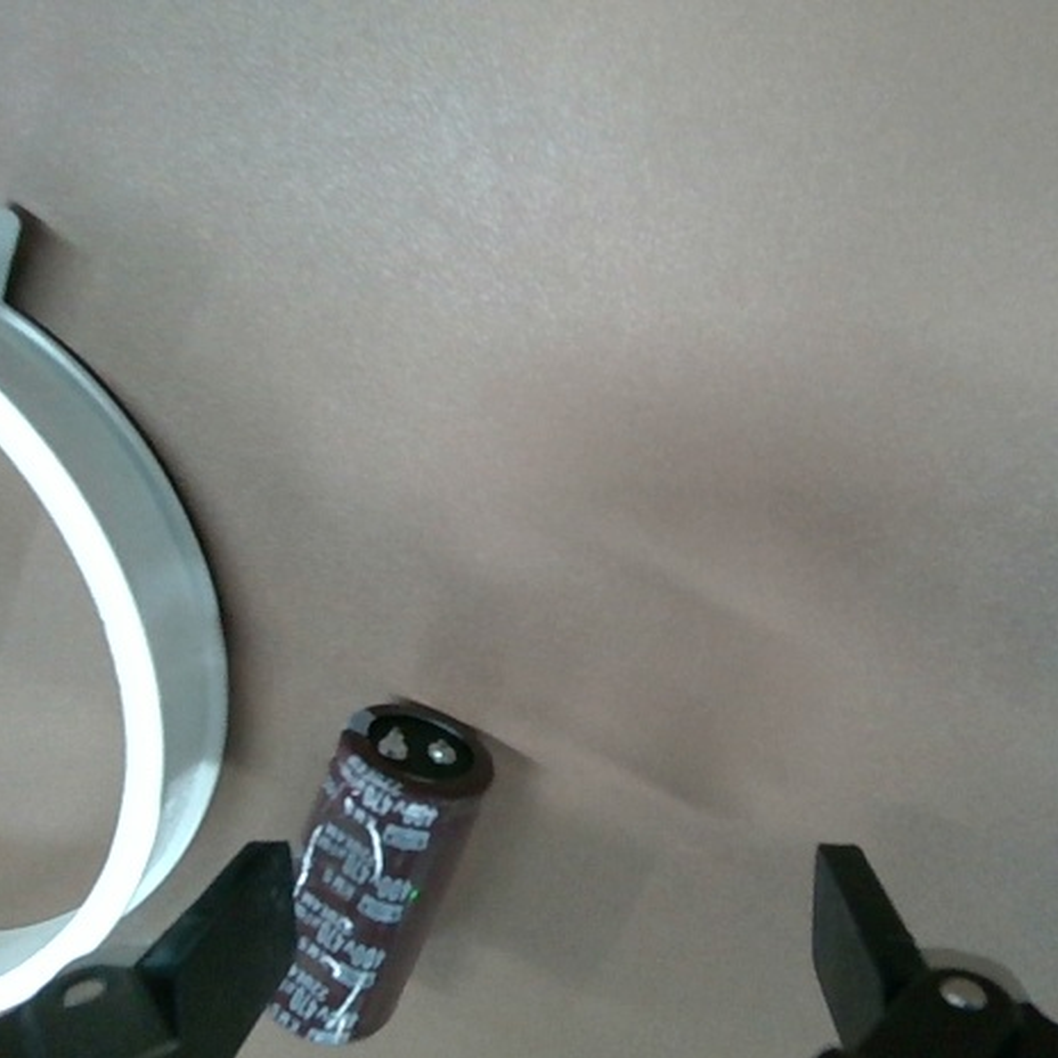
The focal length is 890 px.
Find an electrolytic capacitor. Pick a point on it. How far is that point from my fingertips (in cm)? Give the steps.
Where the fingertips would meet: at (553, 891), depth ≈ 16.4 cm
Electrolytic capacitor: at (379, 874), depth ≈ 16.3 cm
Ahead = object depth − fingertip depth = 16.3 − 16.4 = -0.1 cm
Right of the fingertips ≈ -3.2 cm
Down from the fingertips ≈ -0.3 cm
Straight-line distance = √(ahead² + right² + down²) = √((-0.1)² + (-3.2)² + (-0.3)²) = 3.2 cm
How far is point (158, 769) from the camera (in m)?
0.170
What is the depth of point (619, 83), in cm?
15.0
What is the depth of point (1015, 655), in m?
0.163
